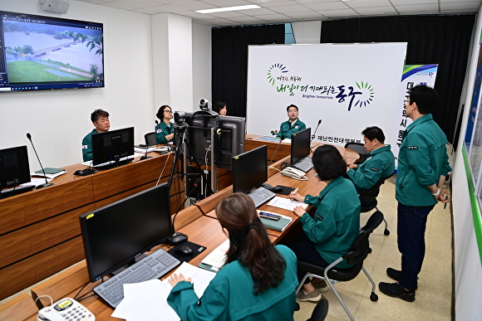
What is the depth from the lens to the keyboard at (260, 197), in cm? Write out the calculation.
Opposite edges: (255, 206), (275, 194)
True span across the line of sight ≈ 20.0 cm
Span in the image = √((275 - 255)² + (206 - 194)²) = 23 px
Focal length ≈ 330 px
Distance = focal length × true span / span in the image = 330 × 20.0 / 23 = 287.0 cm
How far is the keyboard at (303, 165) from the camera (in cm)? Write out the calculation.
Opposite edges: (295, 168), (311, 157)
True span across the line of sight ≈ 21.6 cm
Span in the image = √((311 - 295)² + (168 - 157)²) = 19 px
Distance = focal length × true span / span in the image = 330 × 21.6 / 19 = 375.2 cm
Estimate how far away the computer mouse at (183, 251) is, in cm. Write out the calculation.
Opposite edges: (175, 248), (192, 253)
True span across the line of sight ≈ 10.4 cm
Span in the image = √((192 - 175)² + (253 - 248)²) = 18 px
Distance = focal length × true span / span in the image = 330 × 10.4 / 18 = 190.7 cm
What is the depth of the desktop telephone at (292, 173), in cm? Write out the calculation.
Opposite edges: (282, 170), (308, 178)
True span across the line of sight ≈ 28.2 cm
Span in the image = √((308 - 282)² + (178 - 170)²) = 27 px
Distance = focal length × true span / span in the image = 330 × 28.2 / 27 = 344.7 cm
